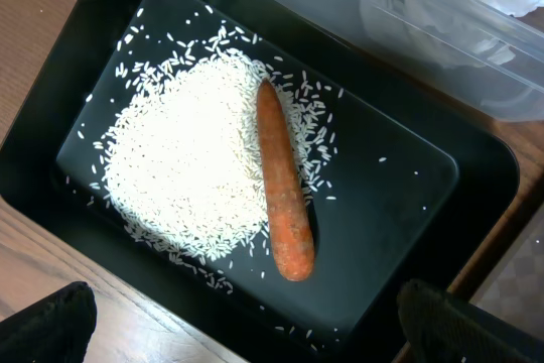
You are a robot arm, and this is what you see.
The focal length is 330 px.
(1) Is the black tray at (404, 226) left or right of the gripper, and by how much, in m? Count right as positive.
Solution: +0.110
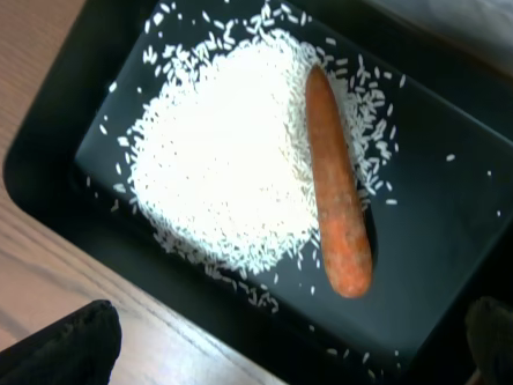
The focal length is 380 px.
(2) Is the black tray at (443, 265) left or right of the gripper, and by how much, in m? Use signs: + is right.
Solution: +0.092
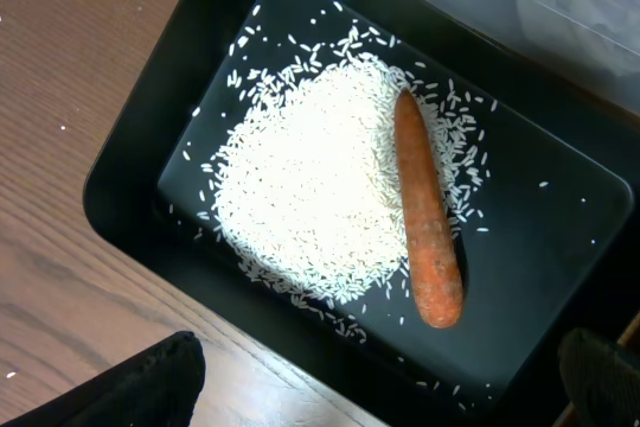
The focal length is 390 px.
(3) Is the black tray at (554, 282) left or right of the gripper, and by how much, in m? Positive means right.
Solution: +0.102
